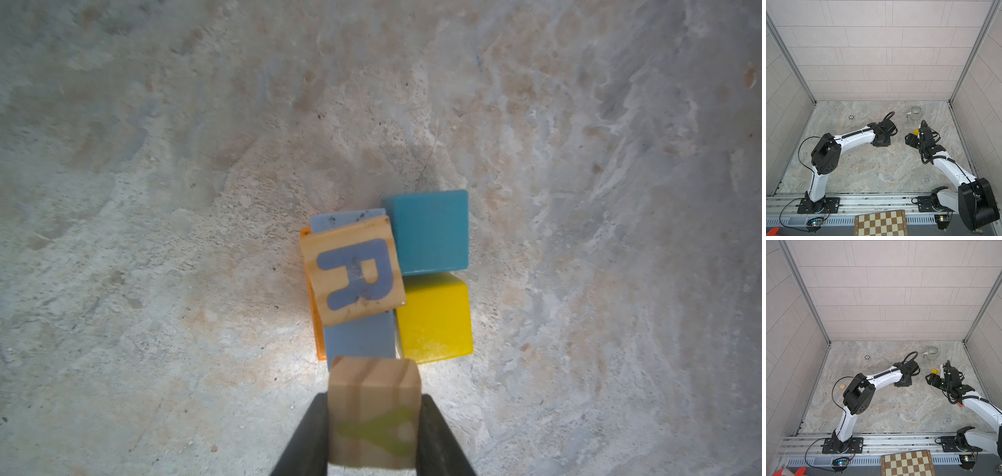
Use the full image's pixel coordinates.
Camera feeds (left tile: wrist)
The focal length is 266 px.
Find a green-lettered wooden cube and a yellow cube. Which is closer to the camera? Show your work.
Green-lettered wooden cube: at (373, 395), depth: about 8.1 cm
Yellow cube: at (435, 317), depth: about 10.8 cm
Comparison: 8.1 < 10.8
Closer: green-lettered wooden cube
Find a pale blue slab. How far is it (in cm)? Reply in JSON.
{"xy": [358, 337], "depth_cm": 10.7}
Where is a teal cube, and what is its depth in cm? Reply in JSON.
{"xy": [431, 230], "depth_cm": 10.2}
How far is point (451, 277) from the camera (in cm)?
11.3
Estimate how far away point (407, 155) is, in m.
0.126
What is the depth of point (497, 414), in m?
0.154
